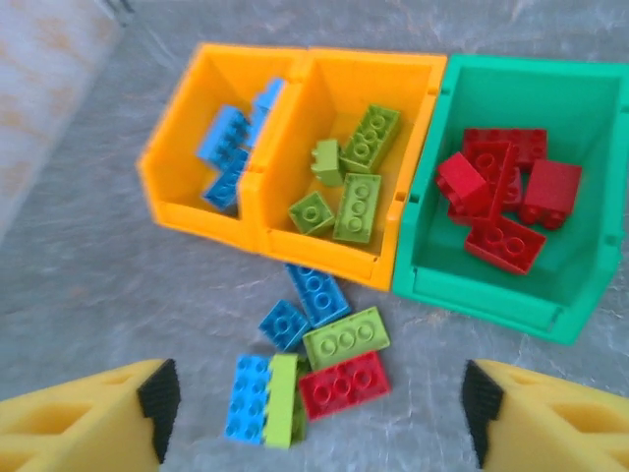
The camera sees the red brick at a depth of 286 millimetres.
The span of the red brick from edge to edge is 31 millimetres.
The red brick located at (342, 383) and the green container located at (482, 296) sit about 119 millimetres from each other.
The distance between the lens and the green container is 256 millimetres.
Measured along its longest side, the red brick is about 66 millimetres.
